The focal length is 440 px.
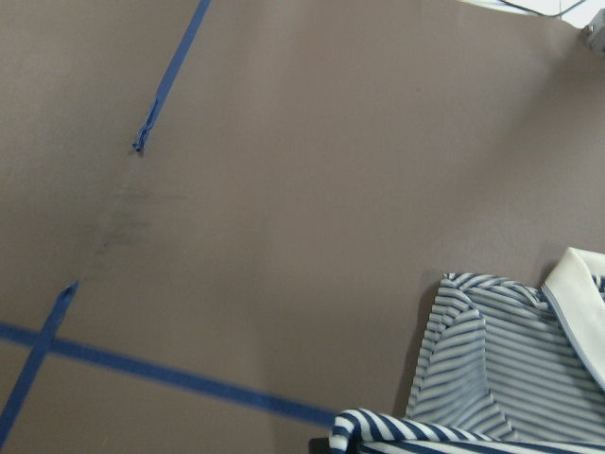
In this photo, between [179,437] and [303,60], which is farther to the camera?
[303,60]

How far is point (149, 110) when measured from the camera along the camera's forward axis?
0.361m

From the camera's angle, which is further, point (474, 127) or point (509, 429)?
point (474, 127)

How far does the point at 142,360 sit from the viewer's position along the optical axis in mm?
283

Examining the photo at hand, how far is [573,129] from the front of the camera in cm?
38.6

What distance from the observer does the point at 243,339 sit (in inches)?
11.54

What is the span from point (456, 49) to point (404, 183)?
0.160 metres

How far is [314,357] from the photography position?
0.292m

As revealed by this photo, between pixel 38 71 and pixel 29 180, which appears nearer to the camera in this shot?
pixel 29 180

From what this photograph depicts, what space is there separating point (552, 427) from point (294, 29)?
1.240ft

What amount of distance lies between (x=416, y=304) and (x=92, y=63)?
33.2cm

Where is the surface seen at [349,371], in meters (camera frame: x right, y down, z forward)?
(0.030, 0.093, 0.289)

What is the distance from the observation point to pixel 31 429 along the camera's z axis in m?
0.262

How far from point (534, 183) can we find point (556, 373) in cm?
15.1

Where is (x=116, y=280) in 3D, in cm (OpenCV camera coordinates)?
(-12.8, 3.5, 30.3)

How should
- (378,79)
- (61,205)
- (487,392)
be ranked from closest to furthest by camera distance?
(487,392)
(61,205)
(378,79)

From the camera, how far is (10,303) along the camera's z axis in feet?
0.953

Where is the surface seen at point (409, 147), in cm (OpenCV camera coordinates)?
(8.9, -6.9, 36.6)

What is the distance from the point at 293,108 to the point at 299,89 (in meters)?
0.021

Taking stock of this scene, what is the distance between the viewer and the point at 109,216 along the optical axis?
12.64 inches

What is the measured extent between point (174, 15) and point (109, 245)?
9.04 inches

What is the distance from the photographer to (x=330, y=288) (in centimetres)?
31.2

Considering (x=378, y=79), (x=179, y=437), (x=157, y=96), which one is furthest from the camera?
(x=378, y=79)
